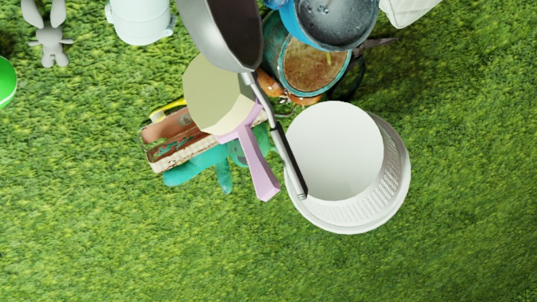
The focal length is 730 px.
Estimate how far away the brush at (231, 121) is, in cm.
89.0
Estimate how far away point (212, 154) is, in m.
1.03
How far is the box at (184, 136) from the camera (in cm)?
100.5
